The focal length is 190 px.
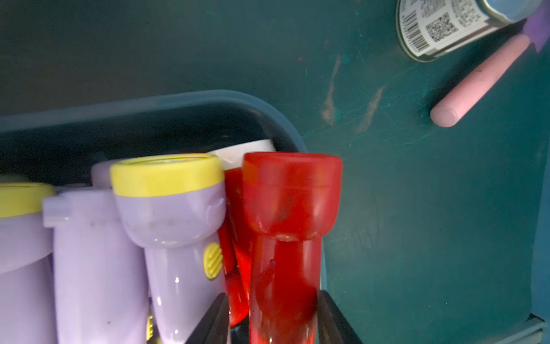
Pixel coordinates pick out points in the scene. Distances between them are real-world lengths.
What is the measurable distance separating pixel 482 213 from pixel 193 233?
34.9cm

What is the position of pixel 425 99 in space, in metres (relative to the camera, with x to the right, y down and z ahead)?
(0.161, -0.081, 0.201)

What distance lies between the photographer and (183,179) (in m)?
0.080

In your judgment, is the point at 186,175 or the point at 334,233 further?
the point at 334,233

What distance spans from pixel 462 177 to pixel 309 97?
21.4 centimetres

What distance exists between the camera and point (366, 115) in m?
0.189

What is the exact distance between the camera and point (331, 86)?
17.6 centimetres

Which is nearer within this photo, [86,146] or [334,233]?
[86,146]

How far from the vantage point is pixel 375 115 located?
191mm

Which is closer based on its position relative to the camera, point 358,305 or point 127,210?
point 127,210

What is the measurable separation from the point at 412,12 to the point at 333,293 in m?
0.264

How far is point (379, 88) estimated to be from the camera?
0.187 meters

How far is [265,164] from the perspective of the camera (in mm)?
79

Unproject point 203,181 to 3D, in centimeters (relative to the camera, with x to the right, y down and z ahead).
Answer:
(-3.0, 0.0, 8.5)

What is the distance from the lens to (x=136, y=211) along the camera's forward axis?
79 millimetres

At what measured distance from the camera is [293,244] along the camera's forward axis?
0.082 meters

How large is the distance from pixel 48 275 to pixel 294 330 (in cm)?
11.8

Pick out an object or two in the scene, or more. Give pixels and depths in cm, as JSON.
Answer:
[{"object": "red flashlight", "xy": [285, 209], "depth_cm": 7.8}]
